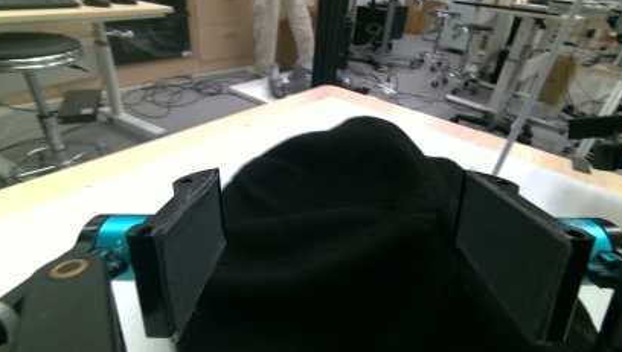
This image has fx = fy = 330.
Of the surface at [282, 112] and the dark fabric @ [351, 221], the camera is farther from the surface at [282, 112].
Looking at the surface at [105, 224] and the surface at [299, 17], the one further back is the surface at [299, 17].
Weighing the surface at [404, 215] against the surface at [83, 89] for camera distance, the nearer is the surface at [404, 215].
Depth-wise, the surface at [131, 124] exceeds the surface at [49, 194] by 54.8 in.
